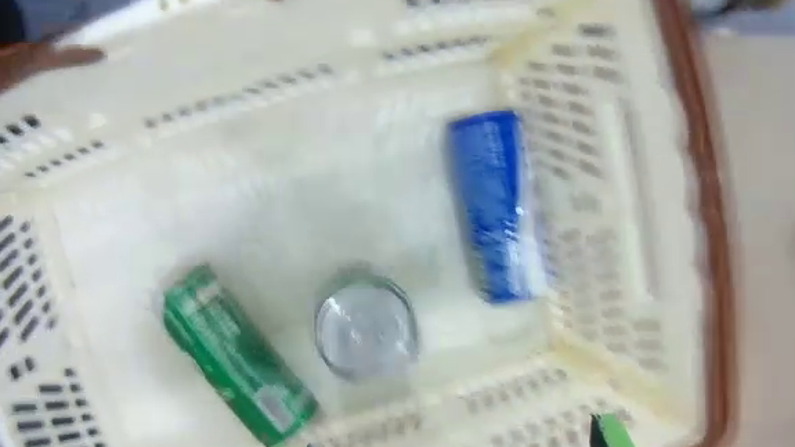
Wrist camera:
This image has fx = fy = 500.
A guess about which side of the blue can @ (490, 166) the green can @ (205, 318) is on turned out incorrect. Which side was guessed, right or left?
right

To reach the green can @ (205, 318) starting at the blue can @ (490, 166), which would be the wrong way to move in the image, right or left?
right

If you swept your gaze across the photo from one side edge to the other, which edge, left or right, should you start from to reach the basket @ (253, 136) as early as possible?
left

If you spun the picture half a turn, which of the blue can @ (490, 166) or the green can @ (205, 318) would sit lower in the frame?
the blue can

